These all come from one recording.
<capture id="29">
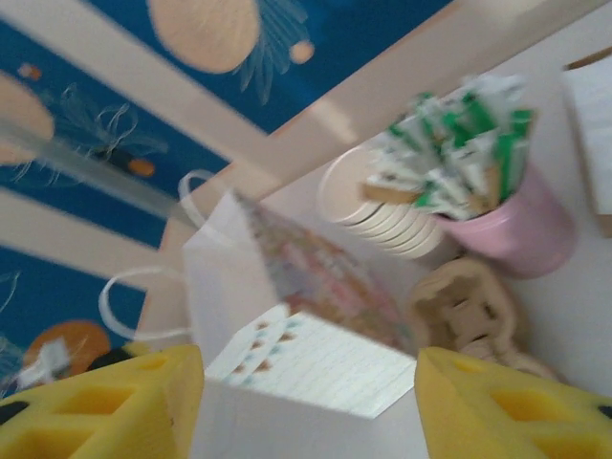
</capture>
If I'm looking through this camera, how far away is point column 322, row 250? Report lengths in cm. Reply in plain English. I'd estimate 49.5 centimeters.
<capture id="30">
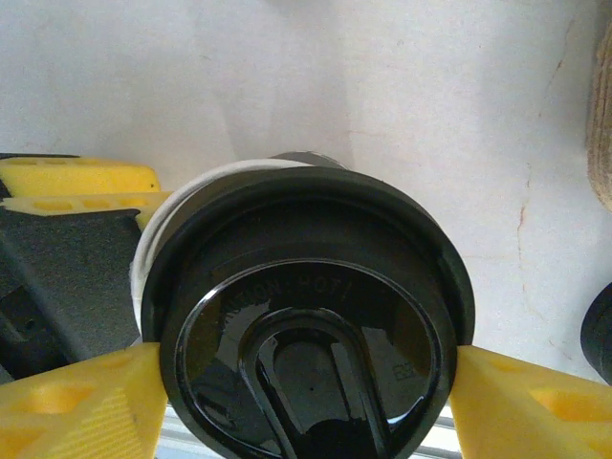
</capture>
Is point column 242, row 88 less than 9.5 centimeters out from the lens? no
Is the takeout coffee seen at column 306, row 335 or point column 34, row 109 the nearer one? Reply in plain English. Looks like the takeout coffee seen at column 306, row 335.
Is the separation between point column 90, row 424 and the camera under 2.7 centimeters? no
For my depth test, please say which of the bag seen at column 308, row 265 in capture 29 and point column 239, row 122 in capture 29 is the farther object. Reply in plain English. The farther one is point column 239, row 122 in capture 29.
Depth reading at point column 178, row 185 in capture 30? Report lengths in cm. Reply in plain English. Around 21.1 centimeters.
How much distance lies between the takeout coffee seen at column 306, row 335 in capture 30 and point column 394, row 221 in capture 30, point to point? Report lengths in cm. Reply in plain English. Straight line: 3.4 centimeters.
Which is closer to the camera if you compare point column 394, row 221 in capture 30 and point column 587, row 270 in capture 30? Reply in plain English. Point column 394, row 221 in capture 30, by the look of it.
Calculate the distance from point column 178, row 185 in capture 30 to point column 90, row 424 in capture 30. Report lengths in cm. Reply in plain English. My estimate is 16.5 centimeters.
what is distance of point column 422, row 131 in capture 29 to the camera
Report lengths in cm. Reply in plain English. 35.0 centimeters from the camera.
